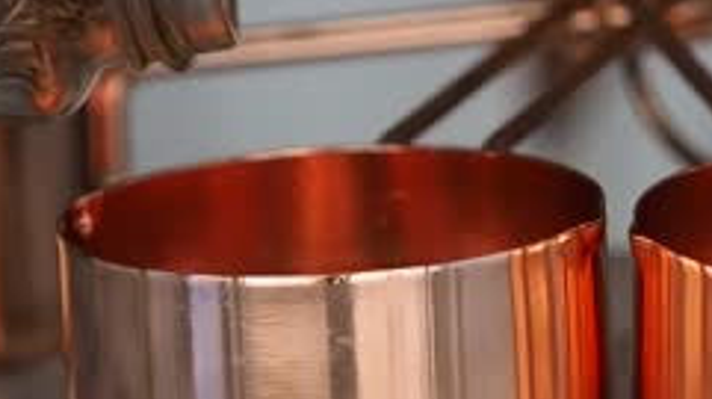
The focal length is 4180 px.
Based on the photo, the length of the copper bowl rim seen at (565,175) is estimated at 6.4 centimetres.
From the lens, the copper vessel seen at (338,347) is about 45.1 centimetres away.
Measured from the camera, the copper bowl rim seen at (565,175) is 49.7 centimetres away.
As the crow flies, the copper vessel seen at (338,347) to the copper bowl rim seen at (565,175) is 5.6 centimetres.
